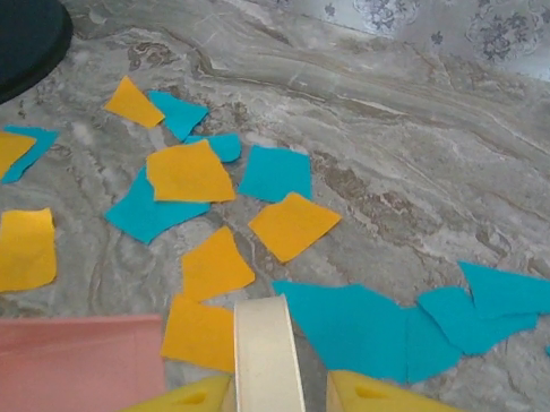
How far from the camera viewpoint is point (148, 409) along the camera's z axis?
7.4 cm

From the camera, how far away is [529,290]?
0.981 feet

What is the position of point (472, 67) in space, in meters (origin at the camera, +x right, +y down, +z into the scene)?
(0.199, -0.140, 0.449)

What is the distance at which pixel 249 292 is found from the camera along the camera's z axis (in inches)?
11.68

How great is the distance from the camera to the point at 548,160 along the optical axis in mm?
375

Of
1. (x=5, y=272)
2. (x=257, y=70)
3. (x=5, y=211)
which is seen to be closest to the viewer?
(x=5, y=272)

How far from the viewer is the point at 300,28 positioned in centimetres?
48.4

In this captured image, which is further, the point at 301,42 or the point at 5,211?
the point at 301,42

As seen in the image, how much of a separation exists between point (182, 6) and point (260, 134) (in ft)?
0.730

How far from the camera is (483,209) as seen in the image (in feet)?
1.122

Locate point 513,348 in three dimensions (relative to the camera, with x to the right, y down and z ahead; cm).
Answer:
(15.3, 9.1, 27.6)

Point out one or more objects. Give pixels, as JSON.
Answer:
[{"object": "cream handle", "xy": [272, 345]}]

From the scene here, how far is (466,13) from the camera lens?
426 mm

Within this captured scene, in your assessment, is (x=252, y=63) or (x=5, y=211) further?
(x=252, y=63)

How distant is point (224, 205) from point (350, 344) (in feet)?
0.457

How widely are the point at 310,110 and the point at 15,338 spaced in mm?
292

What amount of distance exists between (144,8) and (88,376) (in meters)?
0.406

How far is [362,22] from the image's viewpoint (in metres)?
0.476
